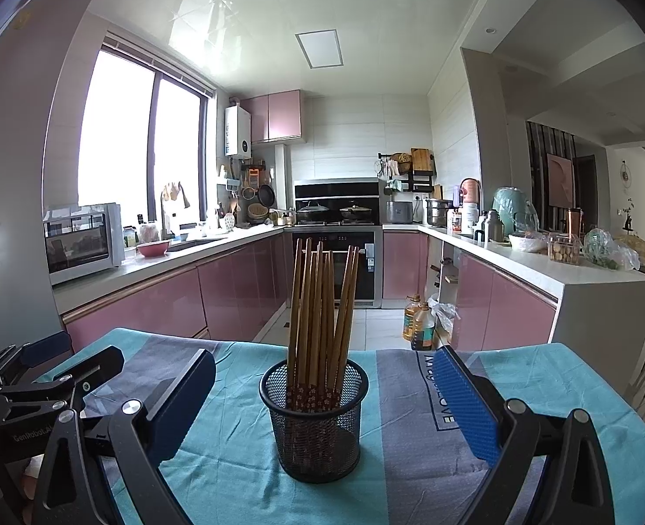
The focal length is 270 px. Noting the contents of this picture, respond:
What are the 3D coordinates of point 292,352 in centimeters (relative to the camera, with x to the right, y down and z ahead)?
(-2.7, 8.2, 23.6)

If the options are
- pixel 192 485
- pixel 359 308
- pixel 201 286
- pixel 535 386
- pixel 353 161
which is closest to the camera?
pixel 192 485

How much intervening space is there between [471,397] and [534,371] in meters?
0.366

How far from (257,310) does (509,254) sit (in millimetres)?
1632

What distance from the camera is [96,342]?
1.313ft

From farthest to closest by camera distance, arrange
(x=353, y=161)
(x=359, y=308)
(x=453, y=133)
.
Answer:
(x=353, y=161) → (x=359, y=308) → (x=453, y=133)

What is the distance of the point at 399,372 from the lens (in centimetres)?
33.9

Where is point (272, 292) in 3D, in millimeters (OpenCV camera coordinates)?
(-425, 256, 2248)

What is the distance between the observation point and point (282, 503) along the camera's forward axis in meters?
0.158

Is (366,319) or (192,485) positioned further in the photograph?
(366,319)

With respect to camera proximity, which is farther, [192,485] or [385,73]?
[385,73]

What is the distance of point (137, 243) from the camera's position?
4.396ft

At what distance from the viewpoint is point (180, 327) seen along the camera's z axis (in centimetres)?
99.6

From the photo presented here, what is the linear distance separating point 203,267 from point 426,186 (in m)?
2.384

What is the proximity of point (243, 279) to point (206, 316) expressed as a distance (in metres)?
0.493

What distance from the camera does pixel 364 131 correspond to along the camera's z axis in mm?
2700

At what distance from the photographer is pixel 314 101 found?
8.860 feet

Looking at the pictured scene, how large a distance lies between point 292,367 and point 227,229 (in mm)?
2287

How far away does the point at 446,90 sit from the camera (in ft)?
6.040

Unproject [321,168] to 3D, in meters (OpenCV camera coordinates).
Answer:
(-0.007, -1.033, 2.853)

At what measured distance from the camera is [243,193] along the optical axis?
8.977 ft

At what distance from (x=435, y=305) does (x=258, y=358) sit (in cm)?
156.6
